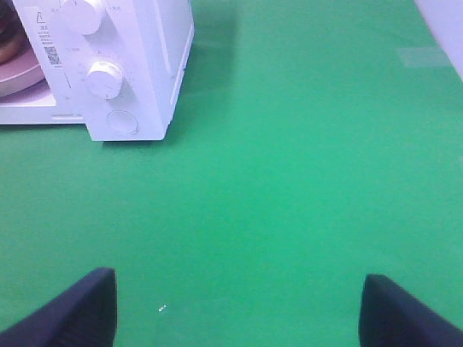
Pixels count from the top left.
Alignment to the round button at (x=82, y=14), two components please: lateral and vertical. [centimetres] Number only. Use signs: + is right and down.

-14.3, -8.1

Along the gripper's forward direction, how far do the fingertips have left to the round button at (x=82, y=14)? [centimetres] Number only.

33.7

